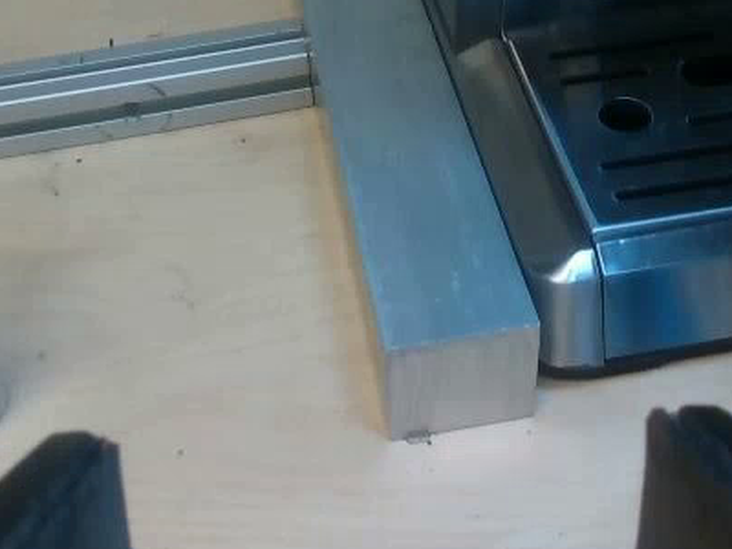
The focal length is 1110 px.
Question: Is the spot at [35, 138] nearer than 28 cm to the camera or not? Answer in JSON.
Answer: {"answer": false}

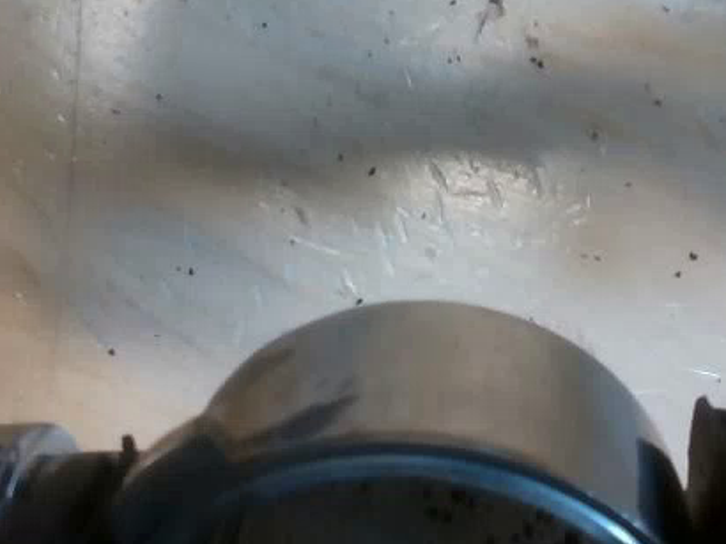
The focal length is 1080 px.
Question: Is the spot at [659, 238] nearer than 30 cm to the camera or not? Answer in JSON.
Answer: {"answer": true}

